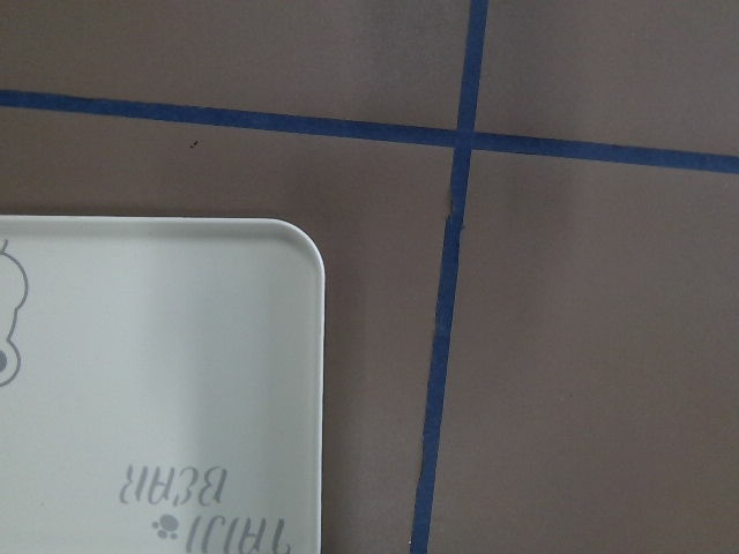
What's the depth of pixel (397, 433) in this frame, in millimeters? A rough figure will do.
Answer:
319
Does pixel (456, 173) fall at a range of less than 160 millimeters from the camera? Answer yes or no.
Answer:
no
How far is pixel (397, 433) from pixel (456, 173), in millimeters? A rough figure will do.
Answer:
158
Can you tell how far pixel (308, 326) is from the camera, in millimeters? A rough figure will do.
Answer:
317
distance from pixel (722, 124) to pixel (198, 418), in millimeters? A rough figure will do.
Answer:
354
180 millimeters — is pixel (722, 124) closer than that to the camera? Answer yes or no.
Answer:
no
